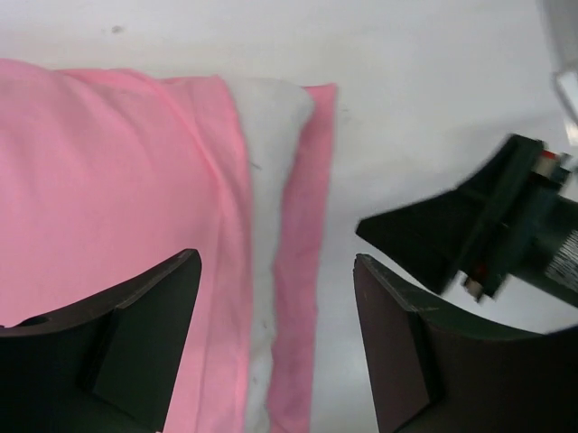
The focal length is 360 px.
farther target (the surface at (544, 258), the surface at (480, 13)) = surface at (480, 13)
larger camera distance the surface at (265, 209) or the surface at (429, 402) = surface at (265, 209)
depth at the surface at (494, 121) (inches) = 18
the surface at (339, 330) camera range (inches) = 16
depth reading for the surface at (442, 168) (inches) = 17
